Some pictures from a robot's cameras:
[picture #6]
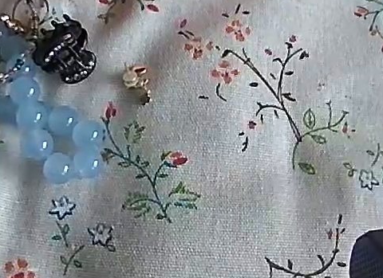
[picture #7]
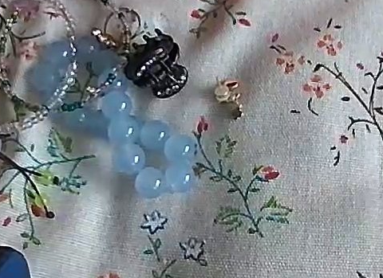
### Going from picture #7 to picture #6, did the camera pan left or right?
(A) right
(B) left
A

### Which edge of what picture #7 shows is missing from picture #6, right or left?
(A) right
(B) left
B

